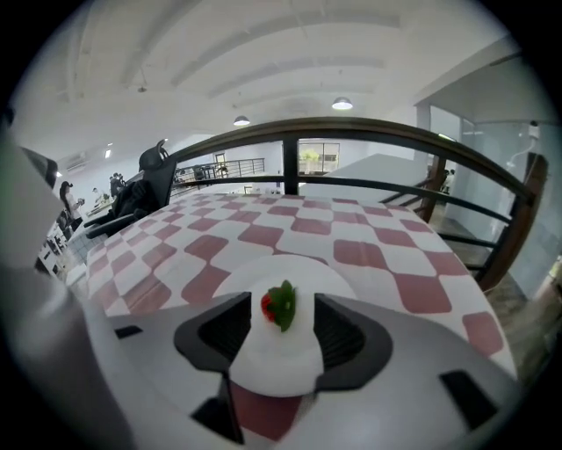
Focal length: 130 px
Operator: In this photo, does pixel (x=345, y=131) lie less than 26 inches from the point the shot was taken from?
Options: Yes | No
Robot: Yes
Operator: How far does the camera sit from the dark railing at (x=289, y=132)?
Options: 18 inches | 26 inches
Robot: 18 inches
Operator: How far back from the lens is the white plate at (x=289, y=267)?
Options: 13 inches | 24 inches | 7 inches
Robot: 7 inches
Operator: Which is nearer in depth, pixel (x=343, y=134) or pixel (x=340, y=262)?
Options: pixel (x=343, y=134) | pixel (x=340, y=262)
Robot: pixel (x=340, y=262)
